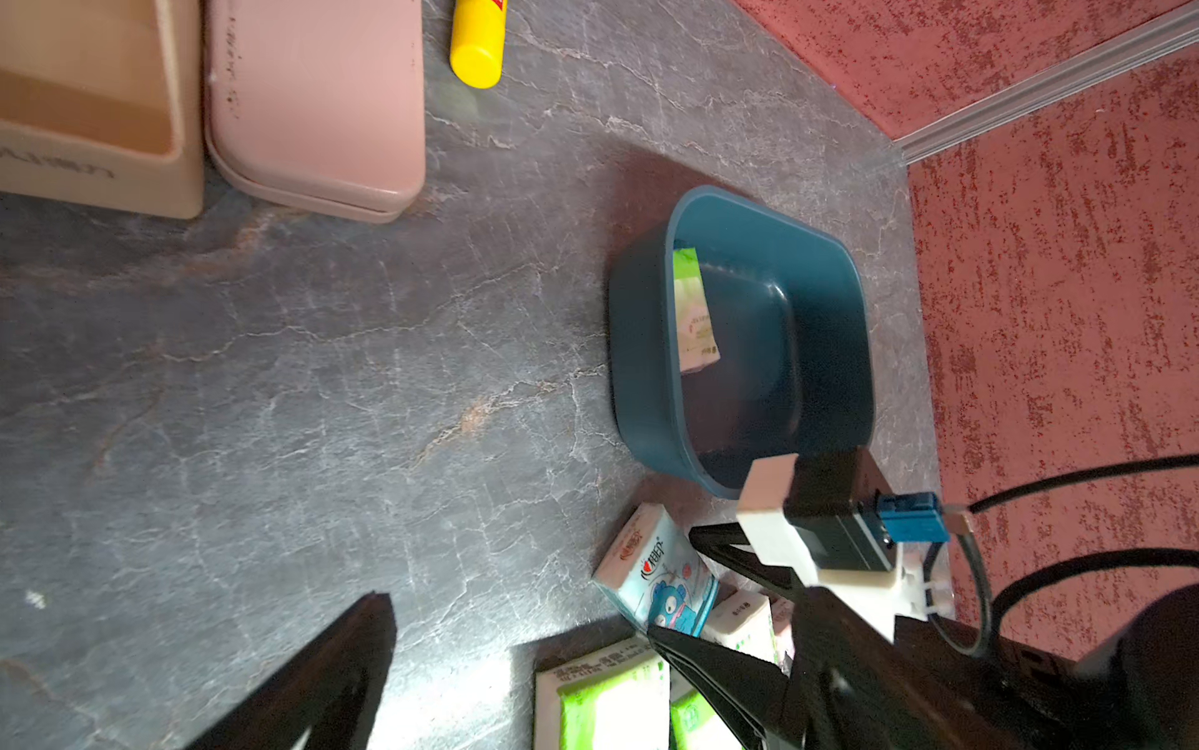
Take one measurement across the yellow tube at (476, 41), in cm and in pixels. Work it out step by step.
Actual size ≈ 2.5 cm
Edge pixels: (451, 39), (503, 45)
Size in the image = √((503 − 451)² + (45 − 39)²) = 52 px
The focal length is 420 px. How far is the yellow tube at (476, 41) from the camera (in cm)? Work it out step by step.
Depth = focal length × actual size ÷ size in the image = 420 × 2.5 ÷ 52 = 20.2 cm
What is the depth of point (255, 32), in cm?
14.6
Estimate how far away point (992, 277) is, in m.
0.631
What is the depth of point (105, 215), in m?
0.141
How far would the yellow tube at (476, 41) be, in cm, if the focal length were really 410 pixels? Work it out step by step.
Depth = focal length × actual size ÷ size in the image = 410 × 2.5 ÷ 52 = 19.7 cm
